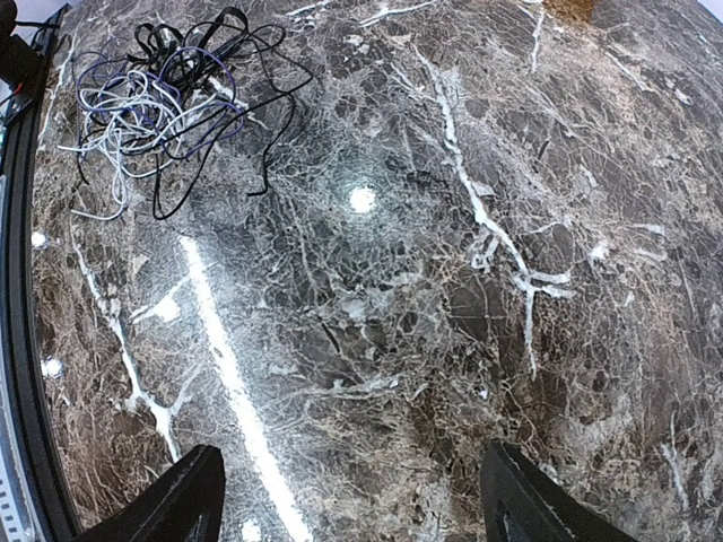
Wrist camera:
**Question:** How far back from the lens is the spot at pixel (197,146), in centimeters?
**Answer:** The camera is 25.3 centimeters from the spot at pixel (197,146).

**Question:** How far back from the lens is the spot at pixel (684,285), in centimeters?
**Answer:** The camera is 16.5 centimeters from the spot at pixel (684,285).

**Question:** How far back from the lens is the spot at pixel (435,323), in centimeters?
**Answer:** The camera is 18.9 centimeters from the spot at pixel (435,323).

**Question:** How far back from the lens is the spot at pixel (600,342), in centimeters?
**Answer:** The camera is 16.8 centimeters from the spot at pixel (600,342).

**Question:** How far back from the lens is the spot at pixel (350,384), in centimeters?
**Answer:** The camera is 18.8 centimeters from the spot at pixel (350,384).

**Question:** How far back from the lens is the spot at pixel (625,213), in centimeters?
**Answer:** The camera is 18.3 centimeters from the spot at pixel (625,213).

